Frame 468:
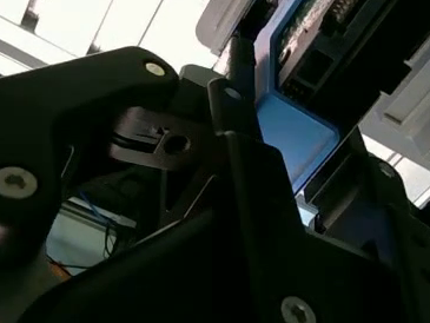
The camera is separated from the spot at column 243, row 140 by 10 cm.
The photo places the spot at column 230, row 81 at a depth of 12 cm.
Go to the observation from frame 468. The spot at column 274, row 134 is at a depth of 12 cm.
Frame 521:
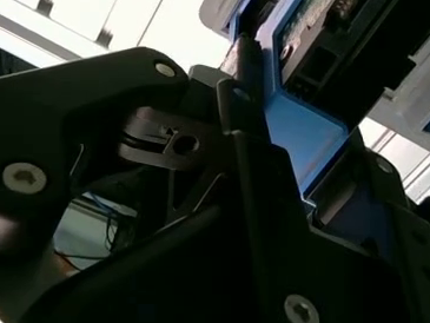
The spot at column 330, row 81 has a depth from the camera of 12 cm.
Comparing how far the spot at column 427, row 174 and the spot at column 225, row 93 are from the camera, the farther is the spot at column 427, row 174.
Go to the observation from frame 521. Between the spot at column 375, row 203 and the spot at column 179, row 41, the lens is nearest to the spot at column 375, row 203.
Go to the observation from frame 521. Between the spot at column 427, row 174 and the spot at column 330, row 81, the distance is 25 cm.
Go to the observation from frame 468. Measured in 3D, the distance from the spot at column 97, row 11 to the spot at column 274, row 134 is 18 cm.
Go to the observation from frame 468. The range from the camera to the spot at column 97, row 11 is 26 cm.
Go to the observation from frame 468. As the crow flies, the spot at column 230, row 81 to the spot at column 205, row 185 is 4 cm.
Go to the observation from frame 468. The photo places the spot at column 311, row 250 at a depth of 8 cm.
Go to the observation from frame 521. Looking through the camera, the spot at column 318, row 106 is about 12 cm away.
